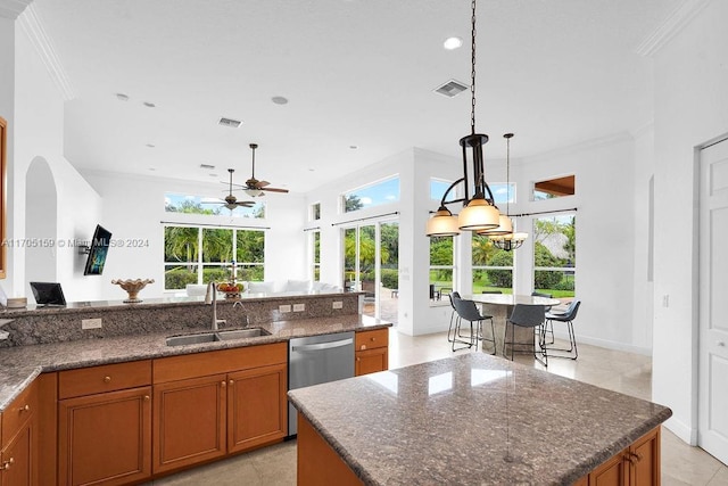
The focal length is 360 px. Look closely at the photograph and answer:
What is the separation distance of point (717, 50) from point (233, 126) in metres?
5.04

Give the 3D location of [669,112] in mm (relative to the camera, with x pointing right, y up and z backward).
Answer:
(2560, 1096, -3010)

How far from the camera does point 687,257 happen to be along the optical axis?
2.77m

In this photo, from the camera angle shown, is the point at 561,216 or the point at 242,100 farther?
the point at 561,216

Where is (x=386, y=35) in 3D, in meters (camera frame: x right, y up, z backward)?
(0.19, 1.75, -3.04)

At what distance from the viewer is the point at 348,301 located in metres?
3.71

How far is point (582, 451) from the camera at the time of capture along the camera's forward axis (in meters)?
1.12

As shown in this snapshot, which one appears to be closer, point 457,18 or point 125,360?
point 125,360

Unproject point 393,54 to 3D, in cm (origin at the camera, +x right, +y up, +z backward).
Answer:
(27, 174, -330)

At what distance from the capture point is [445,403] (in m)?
1.47

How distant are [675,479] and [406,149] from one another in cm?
523

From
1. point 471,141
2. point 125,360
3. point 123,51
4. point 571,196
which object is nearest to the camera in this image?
point 471,141

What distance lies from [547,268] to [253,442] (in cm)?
579

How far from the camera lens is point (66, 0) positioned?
2625 mm

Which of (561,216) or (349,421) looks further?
(561,216)

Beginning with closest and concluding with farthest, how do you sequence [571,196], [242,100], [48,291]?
[48,291]
[242,100]
[571,196]

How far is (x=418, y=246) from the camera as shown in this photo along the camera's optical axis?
6.37 metres

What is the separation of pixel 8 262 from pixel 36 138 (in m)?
1.21

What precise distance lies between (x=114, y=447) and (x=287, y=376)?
108cm

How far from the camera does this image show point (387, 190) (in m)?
7.30

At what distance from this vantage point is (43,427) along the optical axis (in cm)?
192

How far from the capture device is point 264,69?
11.7ft

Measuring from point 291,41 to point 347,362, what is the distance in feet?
9.10
